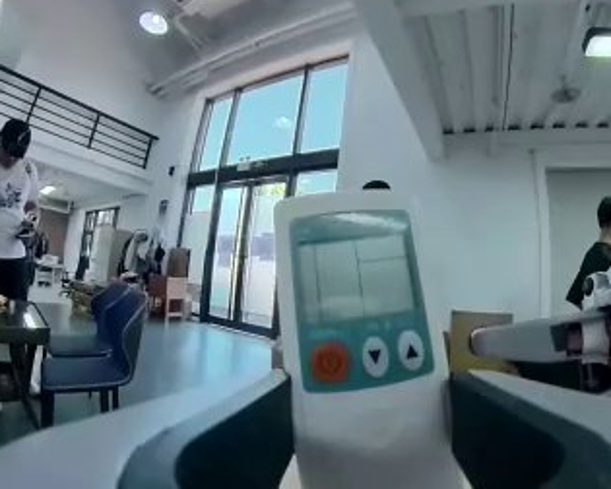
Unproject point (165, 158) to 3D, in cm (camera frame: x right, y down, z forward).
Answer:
(-273.4, -162.0, 547.4)

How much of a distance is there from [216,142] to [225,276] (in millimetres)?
2442

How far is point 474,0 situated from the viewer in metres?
1.028

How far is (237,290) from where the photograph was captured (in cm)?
441.4

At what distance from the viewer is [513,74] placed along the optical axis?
5.455 feet

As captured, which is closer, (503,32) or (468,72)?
(503,32)

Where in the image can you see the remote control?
(357, 371)

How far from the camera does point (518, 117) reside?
2.155 m

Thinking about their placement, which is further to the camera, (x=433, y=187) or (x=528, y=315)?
(x=433, y=187)

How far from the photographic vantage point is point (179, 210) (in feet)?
17.142

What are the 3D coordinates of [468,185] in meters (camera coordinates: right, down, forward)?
(1.652, -0.608, 2.661)

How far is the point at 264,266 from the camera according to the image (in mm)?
4237

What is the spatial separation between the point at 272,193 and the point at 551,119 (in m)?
3.638

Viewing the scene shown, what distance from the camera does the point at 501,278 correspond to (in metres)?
2.416

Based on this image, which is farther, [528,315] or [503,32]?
[528,315]

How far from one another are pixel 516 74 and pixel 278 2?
155.87 inches

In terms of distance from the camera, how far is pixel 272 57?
4320 millimetres

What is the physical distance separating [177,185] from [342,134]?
10.622 ft
